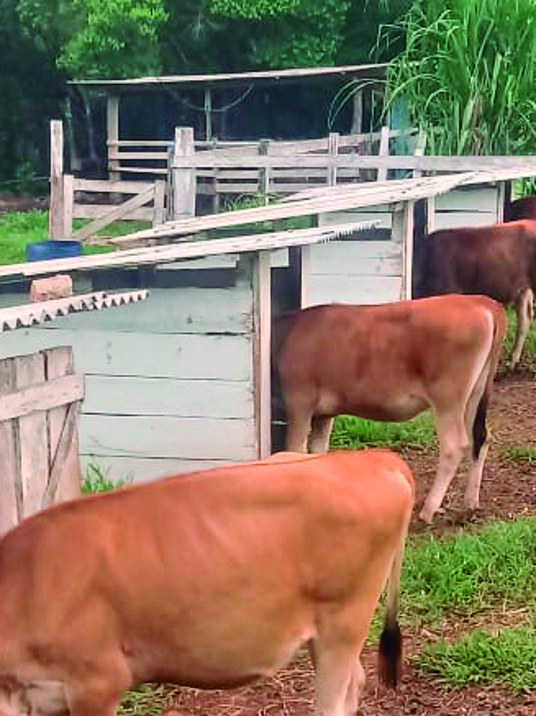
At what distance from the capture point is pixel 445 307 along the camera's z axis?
358 inches

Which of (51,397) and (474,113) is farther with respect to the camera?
(474,113)

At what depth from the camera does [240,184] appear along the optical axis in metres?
23.3

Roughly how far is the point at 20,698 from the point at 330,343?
4.52m

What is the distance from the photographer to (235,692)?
21.3ft

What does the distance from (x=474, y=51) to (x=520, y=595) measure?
12.8 m

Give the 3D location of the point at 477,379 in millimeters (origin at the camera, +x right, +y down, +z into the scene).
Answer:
(1284, 129, 9077)

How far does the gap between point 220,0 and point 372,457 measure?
1078 inches

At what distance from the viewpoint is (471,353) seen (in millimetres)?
8978

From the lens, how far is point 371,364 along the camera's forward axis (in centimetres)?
905

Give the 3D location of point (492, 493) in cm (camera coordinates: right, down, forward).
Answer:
(142, 86, 935)

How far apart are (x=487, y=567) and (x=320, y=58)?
25776 millimetres

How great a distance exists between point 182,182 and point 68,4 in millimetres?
17251

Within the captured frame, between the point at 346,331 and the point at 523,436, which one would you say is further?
the point at 523,436

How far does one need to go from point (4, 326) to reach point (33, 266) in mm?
2025

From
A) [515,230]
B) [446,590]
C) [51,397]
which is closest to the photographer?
[51,397]

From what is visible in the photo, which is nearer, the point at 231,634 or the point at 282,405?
the point at 231,634

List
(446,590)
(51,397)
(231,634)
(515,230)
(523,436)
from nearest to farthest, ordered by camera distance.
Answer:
1. (231,634)
2. (51,397)
3. (446,590)
4. (523,436)
5. (515,230)

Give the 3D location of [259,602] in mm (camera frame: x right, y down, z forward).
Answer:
(-28, 802, 4869)

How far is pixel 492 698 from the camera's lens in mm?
6049

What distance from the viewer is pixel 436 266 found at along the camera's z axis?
13575mm

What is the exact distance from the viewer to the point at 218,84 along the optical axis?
1115 inches

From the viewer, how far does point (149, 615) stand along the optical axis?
15.9 feet
